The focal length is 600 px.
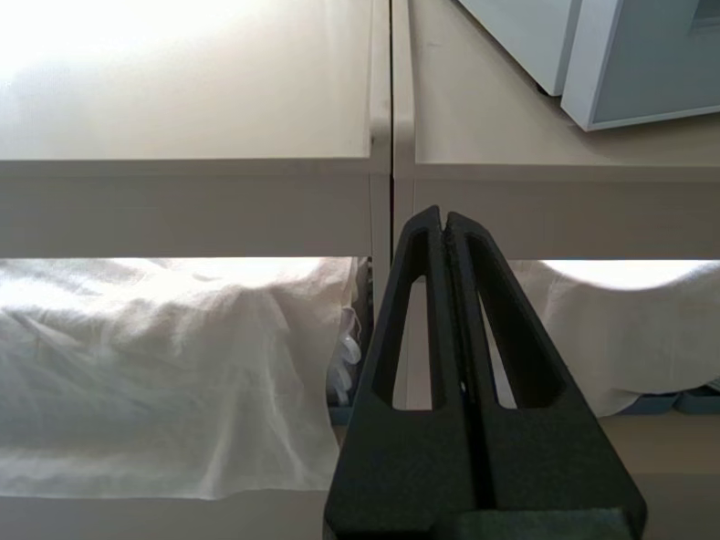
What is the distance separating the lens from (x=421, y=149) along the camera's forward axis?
0.430 metres

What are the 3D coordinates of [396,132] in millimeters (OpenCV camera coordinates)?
(25, -93, 405)

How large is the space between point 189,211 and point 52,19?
0.314 m

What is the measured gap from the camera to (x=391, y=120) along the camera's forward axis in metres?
0.413

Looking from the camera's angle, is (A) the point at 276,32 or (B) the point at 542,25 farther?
(A) the point at 276,32

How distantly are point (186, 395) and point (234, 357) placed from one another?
0.086 m

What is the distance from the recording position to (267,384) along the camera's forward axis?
0.734m

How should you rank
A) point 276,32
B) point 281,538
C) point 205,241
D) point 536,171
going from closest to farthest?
1. point 536,171
2. point 205,241
3. point 276,32
4. point 281,538

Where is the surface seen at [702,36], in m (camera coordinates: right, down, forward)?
(0.230, -0.157, 0.386)

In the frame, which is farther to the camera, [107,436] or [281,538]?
[281,538]

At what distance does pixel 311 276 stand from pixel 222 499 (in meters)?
0.326

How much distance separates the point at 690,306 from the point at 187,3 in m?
0.662

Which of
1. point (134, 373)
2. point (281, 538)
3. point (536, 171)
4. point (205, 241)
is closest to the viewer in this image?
point (536, 171)

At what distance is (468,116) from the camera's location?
1.512 feet

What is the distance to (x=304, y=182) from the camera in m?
0.436

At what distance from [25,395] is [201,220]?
48.6 centimetres

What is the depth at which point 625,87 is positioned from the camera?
0.398 meters

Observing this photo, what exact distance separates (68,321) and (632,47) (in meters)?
0.677

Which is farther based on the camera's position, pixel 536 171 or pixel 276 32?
pixel 276 32

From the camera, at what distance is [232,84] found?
19.78 inches

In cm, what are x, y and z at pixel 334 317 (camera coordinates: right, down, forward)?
(-3.1, 5.8, 73.6)

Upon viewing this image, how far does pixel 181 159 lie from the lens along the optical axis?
427 millimetres

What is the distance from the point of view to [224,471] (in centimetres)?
76.8
